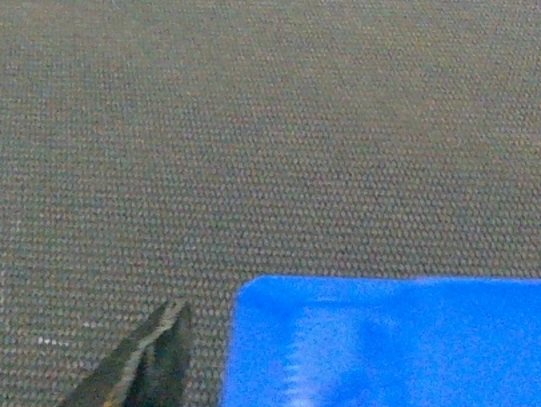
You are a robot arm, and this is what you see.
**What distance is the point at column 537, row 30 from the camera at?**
The depth is 17.4 cm.

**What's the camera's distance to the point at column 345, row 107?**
Roughly 15.8 cm from the viewpoint.

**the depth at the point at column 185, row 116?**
The depth is 16.0 cm.

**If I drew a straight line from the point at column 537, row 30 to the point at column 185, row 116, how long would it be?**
About 11.9 cm apart.

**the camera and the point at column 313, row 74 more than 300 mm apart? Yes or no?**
no

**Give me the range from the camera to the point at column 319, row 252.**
13.2 cm, roughly.

